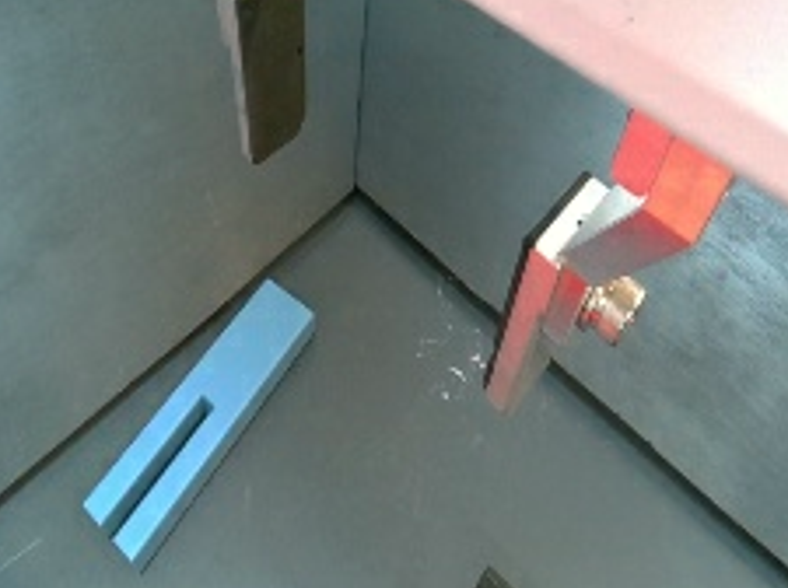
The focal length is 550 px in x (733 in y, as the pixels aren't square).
In this image, is the block at (148,488) narrower than 2 cm?
A. No B. Yes
Answer: A.
Report the depth value at the block at (148,488).
A. 21 cm B. 31 cm
Answer: B.
